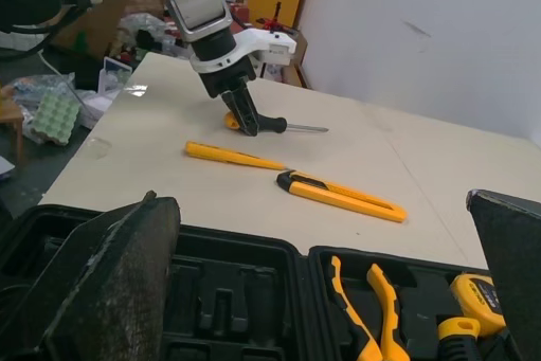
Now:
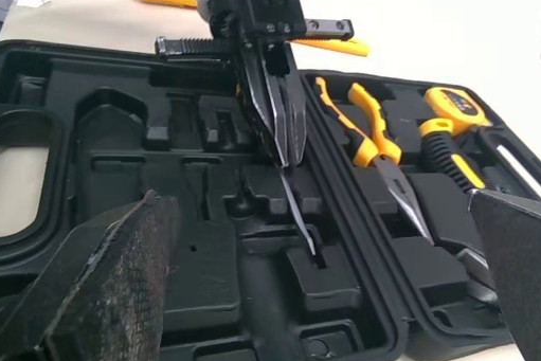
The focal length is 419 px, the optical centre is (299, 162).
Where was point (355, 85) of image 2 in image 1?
[374, 266]
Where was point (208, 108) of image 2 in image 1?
[209, 286]
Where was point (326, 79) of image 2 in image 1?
[342, 259]
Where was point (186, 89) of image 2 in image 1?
[198, 259]
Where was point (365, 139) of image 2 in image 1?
[370, 340]
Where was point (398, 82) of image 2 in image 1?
[423, 264]
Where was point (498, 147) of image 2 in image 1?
hidden
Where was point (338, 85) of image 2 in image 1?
[355, 265]
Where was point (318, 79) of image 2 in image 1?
[333, 259]
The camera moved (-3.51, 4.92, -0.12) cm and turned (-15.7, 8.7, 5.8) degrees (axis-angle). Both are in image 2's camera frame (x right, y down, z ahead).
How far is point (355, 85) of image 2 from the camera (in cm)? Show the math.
In image 1: (374, 266)
Lens distortion: small
Corrected for the turn = (374, 266) rotated by (15.7, -8.7, -5.8) degrees = (312, 144)
Parallax in y = 144 - 85 = 59 px
Pixels from centre = 144 - 162 = -18 px
Depth = (focal length × move down - pixels from centre × move ahead) / parallax = (419 × 4.92 - (-18) × (-0.12)) / 59 = (2061.48 - 2.16) / 59 = 2059.32 / 59 = 34.9 cm
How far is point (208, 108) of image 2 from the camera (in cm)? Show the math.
In image 1: (209, 286)
Lens distortion: small
Corrected for the turn = (209, 286) rotated by (15.7, -8.7, -5.8) degrees = (153, 182)
Parallax in y = 182 - 108 = 74 px
Pixels from centre = 182 - 162 = 20 px
Depth = (focal length × move down - pixels from centre × move ahead) / parallax = (419 × 4.92 - 20 × (-0.12)) / 74 = (2061.48 - (-2.4)) / 74 = 2063.88 / 74 = 27.9 cm
